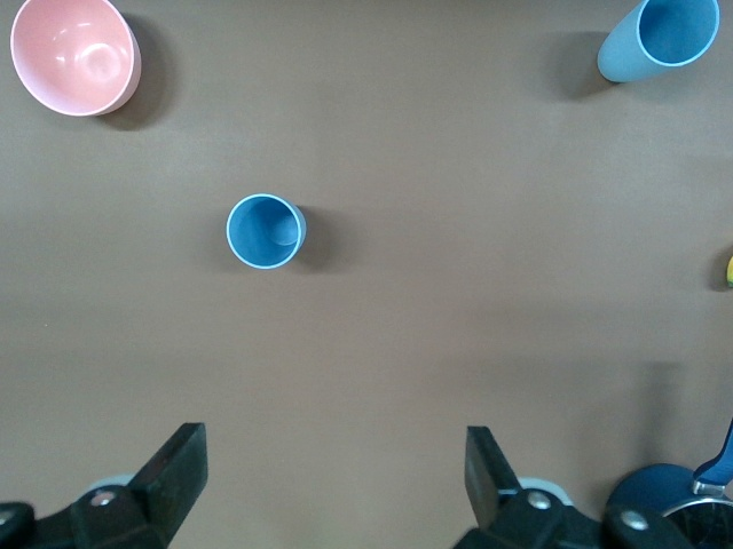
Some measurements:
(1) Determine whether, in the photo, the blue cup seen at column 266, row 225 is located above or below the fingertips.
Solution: The blue cup seen at column 266, row 225 appears above the fingertips in the photo.
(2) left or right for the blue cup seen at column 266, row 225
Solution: For the blue cup seen at column 266, row 225, it's left.
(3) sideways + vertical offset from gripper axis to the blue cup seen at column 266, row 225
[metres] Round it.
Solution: It's 0.12 metres to the left and 0.08 metres up in the gripper's frame.
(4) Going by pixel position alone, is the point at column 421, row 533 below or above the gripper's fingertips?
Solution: In the camera image, the point at column 421, row 533 is below the gripper's fingertips.
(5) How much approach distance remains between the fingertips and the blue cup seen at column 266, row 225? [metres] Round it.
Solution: Roughly 0.41 metres.
